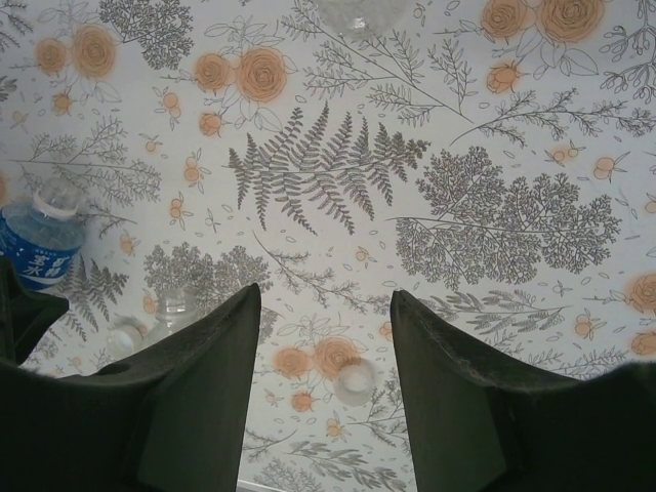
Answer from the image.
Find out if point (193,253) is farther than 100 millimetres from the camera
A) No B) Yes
B)

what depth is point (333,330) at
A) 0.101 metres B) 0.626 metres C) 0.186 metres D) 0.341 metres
D)

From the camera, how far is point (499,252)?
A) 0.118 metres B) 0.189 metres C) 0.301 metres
C)

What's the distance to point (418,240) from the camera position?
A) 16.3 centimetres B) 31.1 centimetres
B)

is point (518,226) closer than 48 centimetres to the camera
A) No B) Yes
B)

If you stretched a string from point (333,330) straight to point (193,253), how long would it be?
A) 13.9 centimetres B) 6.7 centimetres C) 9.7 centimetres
A)

